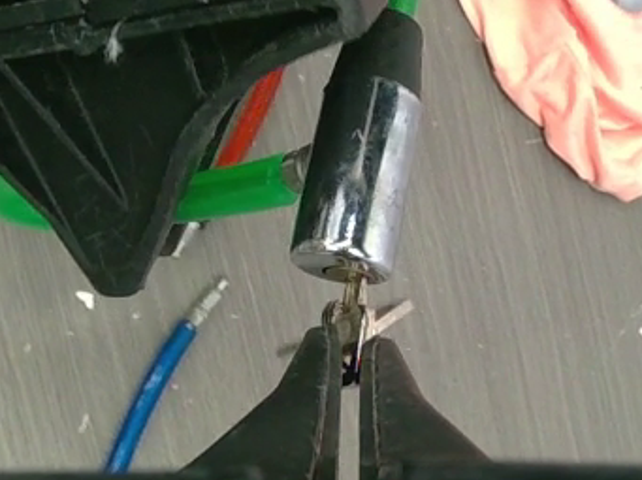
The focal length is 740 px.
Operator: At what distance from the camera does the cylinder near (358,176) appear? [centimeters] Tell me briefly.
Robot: From where the picture was taken, the cylinder near (358,176) is about 15cm away.
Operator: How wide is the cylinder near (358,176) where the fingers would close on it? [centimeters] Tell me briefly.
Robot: Width-wise, the cylinder near (358,176) comes in at 2cm.
